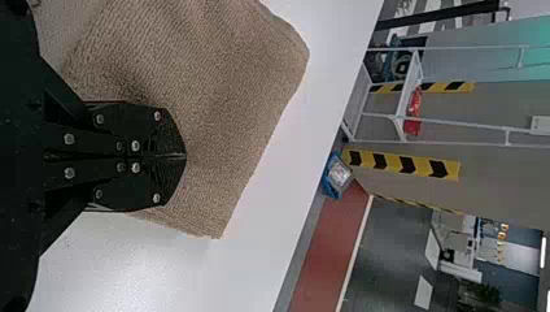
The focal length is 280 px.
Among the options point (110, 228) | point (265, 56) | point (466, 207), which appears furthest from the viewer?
point (466, 207)

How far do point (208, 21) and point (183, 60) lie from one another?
0.036 m

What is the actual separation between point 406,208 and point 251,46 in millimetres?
4220

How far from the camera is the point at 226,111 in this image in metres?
0.225

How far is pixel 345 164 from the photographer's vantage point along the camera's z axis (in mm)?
2066

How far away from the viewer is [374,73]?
239.4cm

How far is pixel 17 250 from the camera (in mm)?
113

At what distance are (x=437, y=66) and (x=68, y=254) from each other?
7.845ft

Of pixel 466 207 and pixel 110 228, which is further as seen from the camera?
pixel 466 207

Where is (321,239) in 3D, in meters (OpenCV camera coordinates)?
(0.324, 0.657, 2.178)

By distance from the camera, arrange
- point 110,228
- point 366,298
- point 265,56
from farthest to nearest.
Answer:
1. point 366,298
2. point 265,56
3. point 110,228

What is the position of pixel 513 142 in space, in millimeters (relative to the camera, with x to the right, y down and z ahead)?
(1354, -72, 1615)

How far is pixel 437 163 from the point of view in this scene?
1.771m

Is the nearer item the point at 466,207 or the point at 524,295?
the point at 466,207

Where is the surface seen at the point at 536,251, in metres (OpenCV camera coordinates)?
(9.259, 3.478, 10.077)

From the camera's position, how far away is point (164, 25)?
181 mm

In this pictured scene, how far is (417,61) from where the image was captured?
186.9 centimetres

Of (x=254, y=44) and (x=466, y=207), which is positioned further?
(x=466, y=207)

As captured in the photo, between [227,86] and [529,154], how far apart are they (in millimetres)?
1925

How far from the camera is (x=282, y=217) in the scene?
1.126 ft

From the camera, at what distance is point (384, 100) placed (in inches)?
86.30

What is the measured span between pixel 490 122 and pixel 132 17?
2.089 meters

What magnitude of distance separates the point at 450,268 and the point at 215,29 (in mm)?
8821
